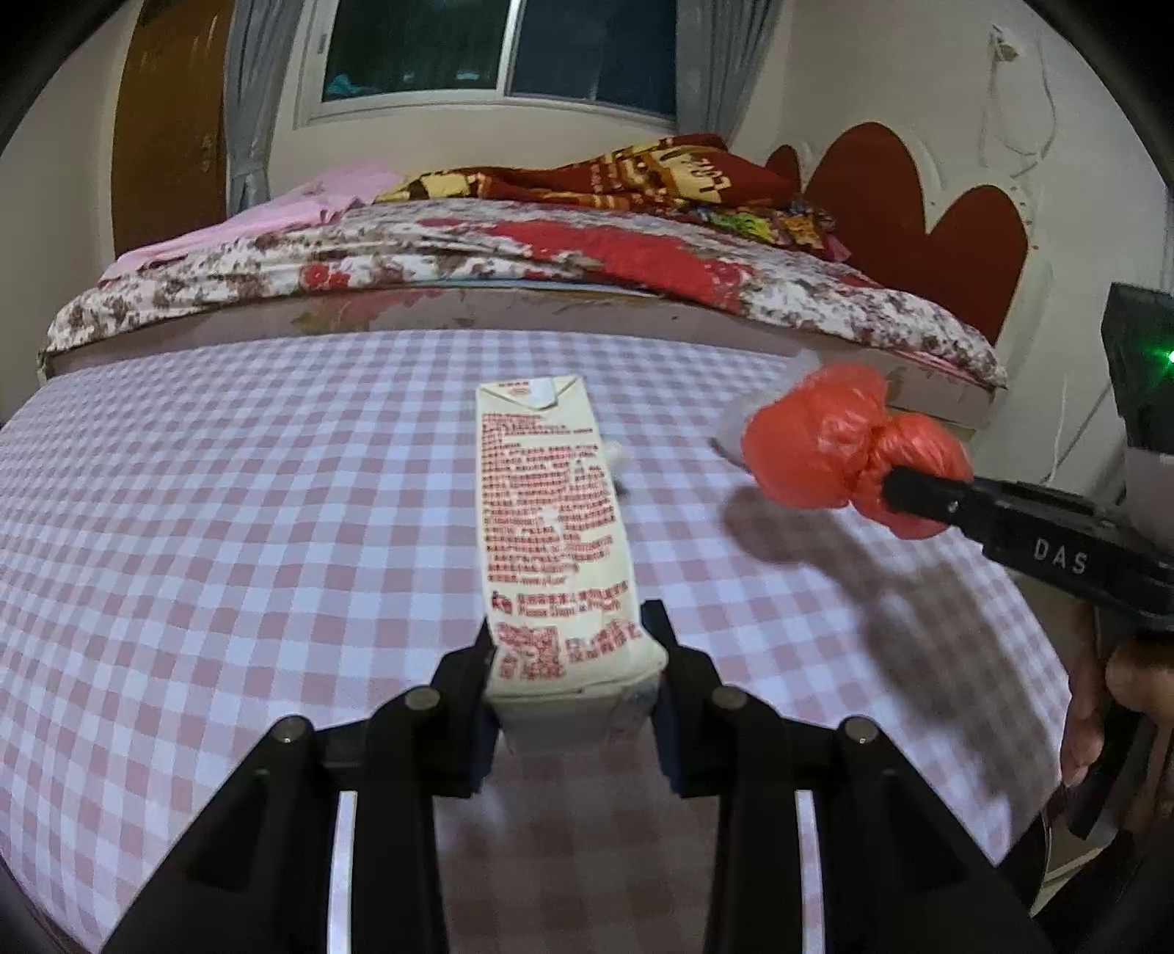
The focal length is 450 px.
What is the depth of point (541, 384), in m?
0.142
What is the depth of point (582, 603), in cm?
9.4
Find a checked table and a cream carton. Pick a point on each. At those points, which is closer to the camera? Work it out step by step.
Checked table: pixel (219, 514), depth ≈ 20.2 cm
Cream carton: pixel (547, 514), depth ≈ 10.6 cm
Comparison: 10.6 < 20.2
Answer: cream carton
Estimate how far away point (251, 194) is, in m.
1.124
